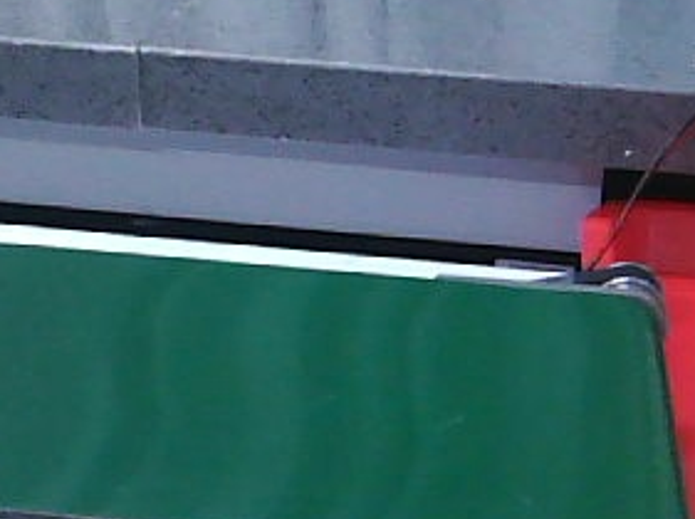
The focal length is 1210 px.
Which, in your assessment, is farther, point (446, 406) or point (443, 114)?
point (443, 114)

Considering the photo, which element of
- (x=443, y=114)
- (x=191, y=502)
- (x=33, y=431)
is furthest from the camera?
(x=443, y=114)

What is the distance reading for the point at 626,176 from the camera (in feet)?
1.875

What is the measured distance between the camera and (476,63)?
57.2 cm

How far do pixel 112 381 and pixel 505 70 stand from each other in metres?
0.278

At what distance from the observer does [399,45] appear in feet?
1.945

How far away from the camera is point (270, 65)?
1.858ft

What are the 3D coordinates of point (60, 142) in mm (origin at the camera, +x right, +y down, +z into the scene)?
(-140, -57, 605)

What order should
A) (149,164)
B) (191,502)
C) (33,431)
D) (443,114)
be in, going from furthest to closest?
(149,164) → (443,114) → (33,431) → (191,502)

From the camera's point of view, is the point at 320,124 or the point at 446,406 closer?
the point at 446,406

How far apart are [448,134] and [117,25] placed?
17.4cm

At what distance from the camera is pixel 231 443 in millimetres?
327

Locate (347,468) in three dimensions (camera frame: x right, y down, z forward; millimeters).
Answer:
(0, 55, 318)

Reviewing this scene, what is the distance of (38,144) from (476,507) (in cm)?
37.6

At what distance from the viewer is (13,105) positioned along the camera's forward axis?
593mm

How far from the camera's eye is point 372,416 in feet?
1.121

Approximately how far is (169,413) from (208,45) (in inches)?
11.12

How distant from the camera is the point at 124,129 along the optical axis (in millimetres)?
597

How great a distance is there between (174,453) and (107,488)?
2.2 cm

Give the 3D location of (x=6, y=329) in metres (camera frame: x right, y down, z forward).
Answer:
(-0.106, 0.022, 0.383)

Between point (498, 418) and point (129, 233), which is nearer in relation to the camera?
point (498, 418)

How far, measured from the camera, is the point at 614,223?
57.1 cm
